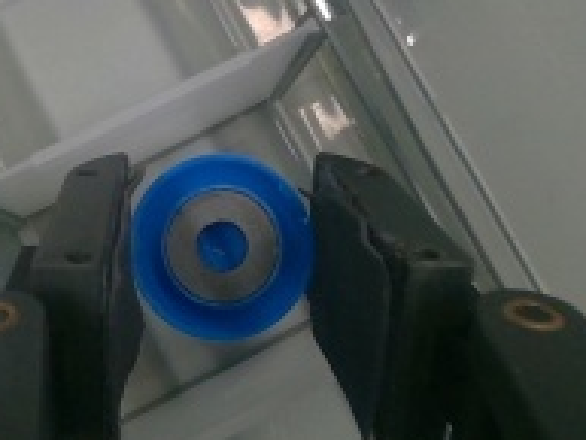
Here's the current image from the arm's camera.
closer one? the blue disc at column 220, row 244 / the spot at pixel column 132, row 44 blue disc at column 220, row 244
closer one? the white divider at column 47, row 174 / the spot at pixel column 89, row 308 spot at pixel column 89, row 308
closer one? the spot at pixel column 220, row 350 / the spot at pixel column 417, row 262 spot at pixel column 417, row 262
